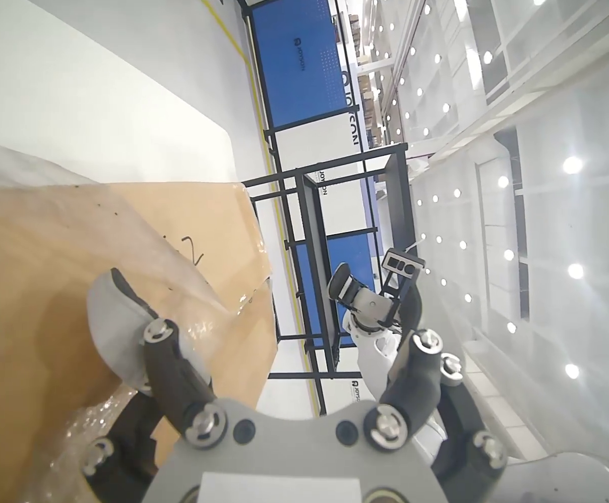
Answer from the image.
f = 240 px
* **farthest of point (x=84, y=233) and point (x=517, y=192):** point (x=517, y=192)
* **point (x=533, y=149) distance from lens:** 3.79 meters
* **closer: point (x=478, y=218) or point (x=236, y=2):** point (x=236, y=2)
